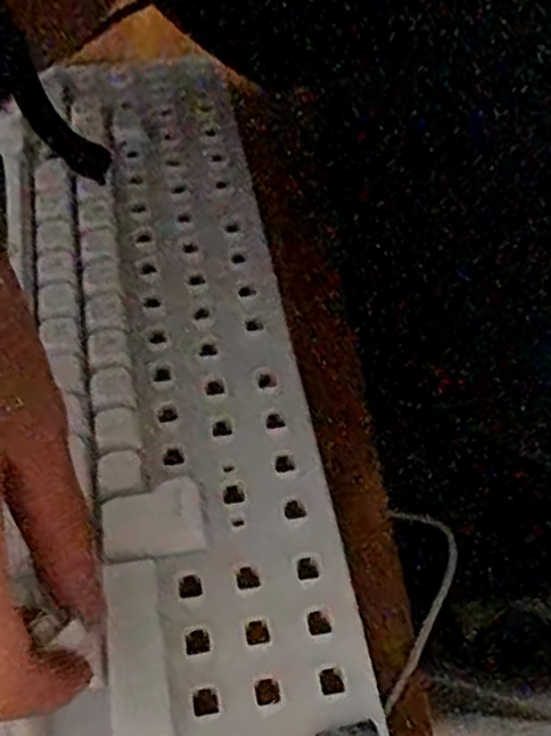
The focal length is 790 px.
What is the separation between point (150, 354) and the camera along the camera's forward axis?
310 millimetres

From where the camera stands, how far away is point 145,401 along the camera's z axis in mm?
296

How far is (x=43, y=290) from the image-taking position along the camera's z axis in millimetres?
327

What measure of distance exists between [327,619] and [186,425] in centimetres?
8.9

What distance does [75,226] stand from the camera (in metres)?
0.356

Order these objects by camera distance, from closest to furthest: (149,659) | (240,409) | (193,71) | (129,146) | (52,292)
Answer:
(149,659)
(240,409)
(52,292)
(129,146)
(193,71)

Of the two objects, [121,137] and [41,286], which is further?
[121,137]

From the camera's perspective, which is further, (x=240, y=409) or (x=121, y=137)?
(x=121, y=137)

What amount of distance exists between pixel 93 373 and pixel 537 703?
28.0cm

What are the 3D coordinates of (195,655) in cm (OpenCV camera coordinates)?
(-2.5, 8.9, 23.5)

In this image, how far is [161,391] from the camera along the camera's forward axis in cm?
30.0

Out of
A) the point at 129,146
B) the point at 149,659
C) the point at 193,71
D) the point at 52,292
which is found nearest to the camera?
the point at 149,659

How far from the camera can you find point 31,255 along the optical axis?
13.45 inches

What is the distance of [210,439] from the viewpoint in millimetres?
287

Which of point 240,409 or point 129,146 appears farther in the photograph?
point 129,146

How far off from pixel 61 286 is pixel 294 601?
0.165 meters

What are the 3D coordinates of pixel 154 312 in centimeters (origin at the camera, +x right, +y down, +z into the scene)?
(-5.0, -2.1, 32.6)

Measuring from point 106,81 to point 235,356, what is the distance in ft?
0.640

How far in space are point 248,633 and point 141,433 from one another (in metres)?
0.085

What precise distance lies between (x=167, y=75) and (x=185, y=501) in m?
0.259

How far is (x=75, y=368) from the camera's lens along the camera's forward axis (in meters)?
0.303

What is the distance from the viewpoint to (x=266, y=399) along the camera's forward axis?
0.300 metres

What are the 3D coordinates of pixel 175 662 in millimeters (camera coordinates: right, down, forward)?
(-31, 91, 234)
